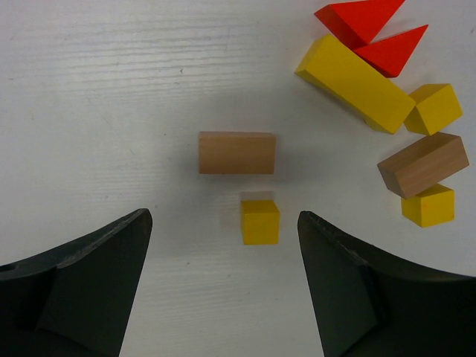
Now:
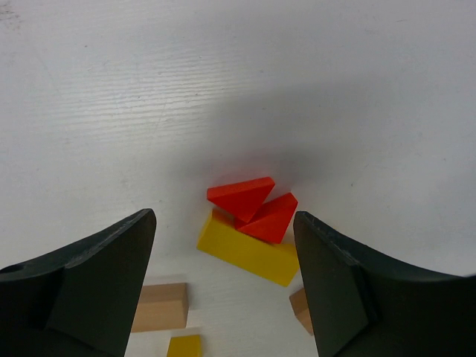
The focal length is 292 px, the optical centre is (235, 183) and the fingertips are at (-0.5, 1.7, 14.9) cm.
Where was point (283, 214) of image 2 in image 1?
[408, 39]
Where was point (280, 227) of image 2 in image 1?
[402, 55]
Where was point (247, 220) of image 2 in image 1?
[367, 40]
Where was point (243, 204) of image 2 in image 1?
[367, 19]
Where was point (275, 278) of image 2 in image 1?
[383, 121]
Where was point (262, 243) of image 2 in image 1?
[377, 72]
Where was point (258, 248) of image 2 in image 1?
[372, 79]
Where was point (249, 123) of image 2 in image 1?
out of view
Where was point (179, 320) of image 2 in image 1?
[268, 164]
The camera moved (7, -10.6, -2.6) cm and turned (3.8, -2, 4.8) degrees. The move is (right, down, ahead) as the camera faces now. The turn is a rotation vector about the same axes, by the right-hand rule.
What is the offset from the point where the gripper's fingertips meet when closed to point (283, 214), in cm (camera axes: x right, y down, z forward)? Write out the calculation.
Match in image 1: (408, 39)
Lens distortion: small
Without the rotation = (408, 39) rotated by (-3.8, 2, -4.8) degrees = (404, 46)
Shift in y = 46 − 214 = -168 px
Pixels from centre = 46 − 183 = -137 px
Depth = (focal length × move down − pixels from centre × move ahead) ÷ shift = (292 × (-10.6) − (-137) × (-2.6)) ÷ (-168) = (-3095.2 − 356.2) ÷ (-168) = -3451.4 ÷ (-168) = 20.5 cm
Right of the camera = (x − centre x) × depth ÷ focal length = (283 − 235) × 20.5 ÷ 292 = 3.4 cm
Down from the camera = (y − centre y) × depth ÷ focal length = (214 − 183) × 20.5 ÷ 292 = 2.2 cm
From the fingertips = (right, down, depth) − fingertips = (3.4, 2.2, 20.5) − (-0.5, 1.7, 14.9) = (3.9, 0.5, 5.6) cm
Would closing now pinch that exact spot? no
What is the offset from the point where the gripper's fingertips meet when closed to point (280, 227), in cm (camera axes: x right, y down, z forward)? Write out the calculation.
Match in image 1: (402, 55)
Lens distortion: small
Without the rotation = (402, 55) rotated by (-3.8, 2, -4.8) degrees = (400, 62)
Shift in y = 62 − 227 = -165 px
Pixels from centre = 62 − 183 = -121 px
Depth = (focal length × move down − pixels from centre × move ahead) ÷ shift = (292 × (-10.6) − (-121) × (-2.6)) ÷ (-165) = (-3095.2 − 314.6) ÷ (-165) = -3409.8 ÷ (-165) = 20.7 cm
Right of the camera = (x − centre x) × depth ÷ focal length = (280 − 235) × 20.7 ÷ 292 = 3.2 cm
Down from the camera = (y − centre y) × depth ÷ focal length = (227 − 183) × 20.7 ÷ 292 = 3.1 cm
From the fingertips = (right, down, depth) − fingertips = (3.2, 3.1, 20.7) − (-0.5, 1.7, 14.9) = (3.7, 1.4, 5.8) cm
Would closing now pinch that exact spot? no
